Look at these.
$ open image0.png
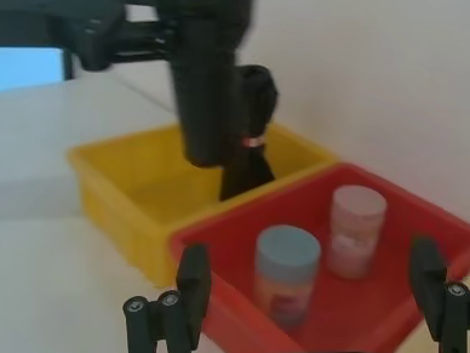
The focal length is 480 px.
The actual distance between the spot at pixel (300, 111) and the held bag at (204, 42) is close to 28.6 cm.
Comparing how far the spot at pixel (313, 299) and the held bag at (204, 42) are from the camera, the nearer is the held bag at (204, 42).
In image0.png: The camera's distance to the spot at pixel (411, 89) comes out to 44.9 cm.
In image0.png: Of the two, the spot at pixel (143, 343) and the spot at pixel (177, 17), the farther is the spot at pixel (177, 17).
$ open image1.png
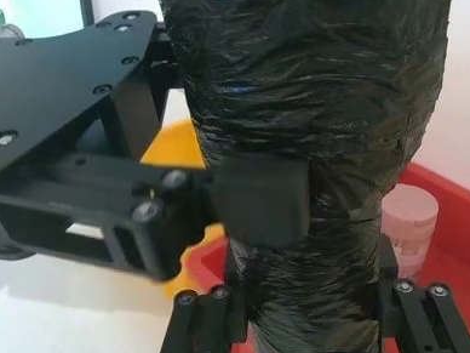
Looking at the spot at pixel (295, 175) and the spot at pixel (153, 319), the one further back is the spot at pixel (153, 319).
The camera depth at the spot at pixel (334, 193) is 11.3 cm.
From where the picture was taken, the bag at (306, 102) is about 9.5 cm away.
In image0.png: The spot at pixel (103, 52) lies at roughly 27.5 cm from the camera.
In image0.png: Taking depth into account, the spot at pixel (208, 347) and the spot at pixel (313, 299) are 10.4 cm apart.
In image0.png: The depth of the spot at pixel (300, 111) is 56.5 cm.
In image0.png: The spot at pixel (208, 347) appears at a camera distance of 38.7 cm.
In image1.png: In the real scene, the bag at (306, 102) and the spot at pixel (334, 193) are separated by 2.8 cm, point to point.
